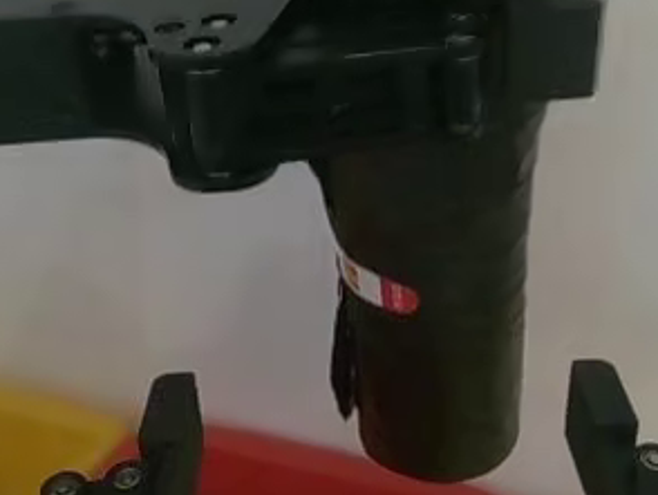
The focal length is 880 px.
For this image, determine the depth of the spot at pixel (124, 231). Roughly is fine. 0.41 m.
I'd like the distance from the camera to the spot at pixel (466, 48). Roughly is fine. 0.14 m.
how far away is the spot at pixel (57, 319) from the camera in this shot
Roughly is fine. 0.45 m.
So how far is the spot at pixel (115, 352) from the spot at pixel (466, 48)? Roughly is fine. 0.34 m.
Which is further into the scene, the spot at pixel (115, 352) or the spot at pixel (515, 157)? The spot at pixel (115, 352).
